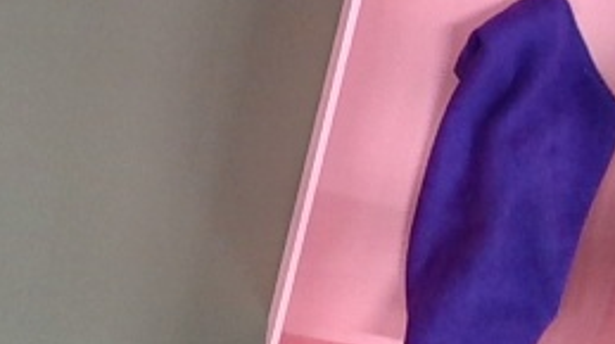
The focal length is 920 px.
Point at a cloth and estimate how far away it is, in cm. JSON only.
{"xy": [514, 179], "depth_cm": 56.2}
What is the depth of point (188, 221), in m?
0.587
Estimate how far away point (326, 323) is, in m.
0.608
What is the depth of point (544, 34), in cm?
54.8
